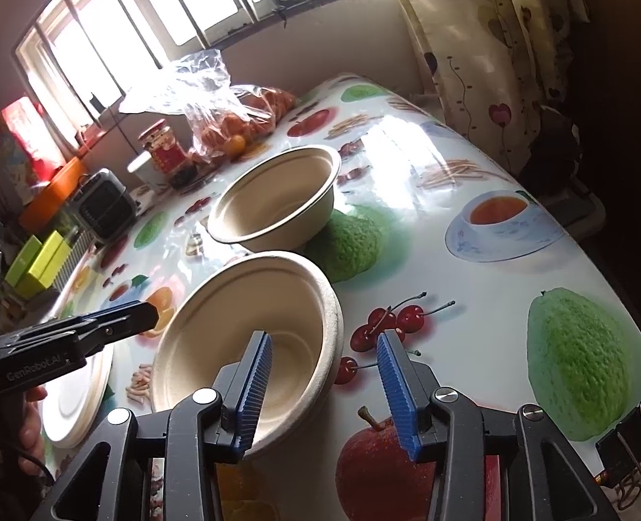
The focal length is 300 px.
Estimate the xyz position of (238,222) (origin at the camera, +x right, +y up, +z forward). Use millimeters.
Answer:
(-80, 37, 286)

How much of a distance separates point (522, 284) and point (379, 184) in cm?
16.5

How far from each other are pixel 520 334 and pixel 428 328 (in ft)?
0.183

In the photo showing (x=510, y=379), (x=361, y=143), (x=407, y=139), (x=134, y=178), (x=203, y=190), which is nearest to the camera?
(x=510, y=379)

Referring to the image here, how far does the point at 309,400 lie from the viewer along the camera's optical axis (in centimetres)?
11.1

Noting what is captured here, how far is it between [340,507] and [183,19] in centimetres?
97.5

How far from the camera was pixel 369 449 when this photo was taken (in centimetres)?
13.4

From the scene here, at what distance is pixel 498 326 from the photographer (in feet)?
0.473

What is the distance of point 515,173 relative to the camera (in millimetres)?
436

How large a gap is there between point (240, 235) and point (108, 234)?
1.434 feet

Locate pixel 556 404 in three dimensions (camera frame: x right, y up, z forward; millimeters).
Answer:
(117, -71, 101)

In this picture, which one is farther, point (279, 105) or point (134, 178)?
point (134, 178)

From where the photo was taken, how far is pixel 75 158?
0.664m

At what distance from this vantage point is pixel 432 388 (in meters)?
0.081

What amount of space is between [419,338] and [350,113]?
1.209ft

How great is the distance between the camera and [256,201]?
0.302 m

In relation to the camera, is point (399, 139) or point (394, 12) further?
point (394, 12)

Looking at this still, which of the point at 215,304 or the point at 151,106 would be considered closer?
the point at 215,304

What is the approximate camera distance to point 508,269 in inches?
6.39

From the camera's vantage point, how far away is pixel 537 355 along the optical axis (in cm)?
12.2

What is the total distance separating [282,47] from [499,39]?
0.493 m

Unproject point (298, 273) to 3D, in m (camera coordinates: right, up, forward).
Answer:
(-0.012, -0.007, 0.170)

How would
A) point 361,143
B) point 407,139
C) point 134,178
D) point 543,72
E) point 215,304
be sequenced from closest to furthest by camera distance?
point 215,304 < point 407,139 < point 361,143 < point 543,72 < point 134,178
